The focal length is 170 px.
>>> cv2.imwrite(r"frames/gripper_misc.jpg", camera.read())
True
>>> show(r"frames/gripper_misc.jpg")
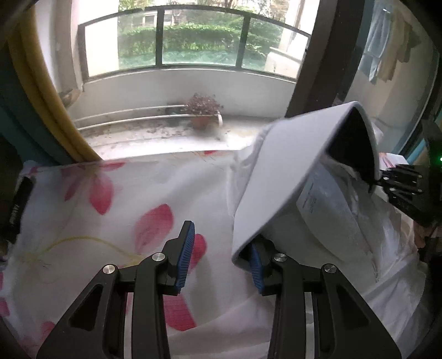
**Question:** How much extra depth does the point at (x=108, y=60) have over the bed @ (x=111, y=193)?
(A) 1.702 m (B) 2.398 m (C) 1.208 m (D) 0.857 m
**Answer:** D

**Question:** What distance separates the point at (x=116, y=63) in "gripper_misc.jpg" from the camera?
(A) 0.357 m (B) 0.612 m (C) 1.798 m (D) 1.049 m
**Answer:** D

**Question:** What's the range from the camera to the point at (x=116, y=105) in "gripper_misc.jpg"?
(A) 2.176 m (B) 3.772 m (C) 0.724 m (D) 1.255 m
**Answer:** D

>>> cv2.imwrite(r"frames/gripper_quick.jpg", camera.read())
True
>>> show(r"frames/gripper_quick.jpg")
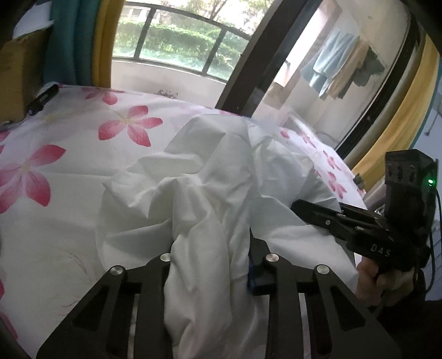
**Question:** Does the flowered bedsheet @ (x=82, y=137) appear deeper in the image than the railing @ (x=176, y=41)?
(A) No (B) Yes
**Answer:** A

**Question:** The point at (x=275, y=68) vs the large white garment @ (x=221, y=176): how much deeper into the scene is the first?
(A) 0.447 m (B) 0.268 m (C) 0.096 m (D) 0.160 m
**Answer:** B

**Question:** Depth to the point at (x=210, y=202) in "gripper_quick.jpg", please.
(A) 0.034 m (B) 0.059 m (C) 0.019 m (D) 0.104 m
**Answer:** D

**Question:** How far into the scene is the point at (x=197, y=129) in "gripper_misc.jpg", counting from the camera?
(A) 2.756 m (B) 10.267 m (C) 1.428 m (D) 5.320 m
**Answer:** C

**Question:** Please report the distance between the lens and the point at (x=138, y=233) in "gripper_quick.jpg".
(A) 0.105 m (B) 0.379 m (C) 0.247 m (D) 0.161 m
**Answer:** A

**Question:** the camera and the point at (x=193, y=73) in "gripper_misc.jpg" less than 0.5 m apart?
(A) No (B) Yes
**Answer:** A

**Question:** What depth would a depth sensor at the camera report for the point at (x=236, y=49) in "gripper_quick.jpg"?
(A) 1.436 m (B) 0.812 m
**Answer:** A

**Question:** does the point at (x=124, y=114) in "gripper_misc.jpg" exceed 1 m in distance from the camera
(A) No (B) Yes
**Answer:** B

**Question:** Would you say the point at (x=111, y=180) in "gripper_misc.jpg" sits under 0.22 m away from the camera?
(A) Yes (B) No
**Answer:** A

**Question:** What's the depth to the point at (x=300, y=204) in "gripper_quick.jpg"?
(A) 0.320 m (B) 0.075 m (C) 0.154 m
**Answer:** C

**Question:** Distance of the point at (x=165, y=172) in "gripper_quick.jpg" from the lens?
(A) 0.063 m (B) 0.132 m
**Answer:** B

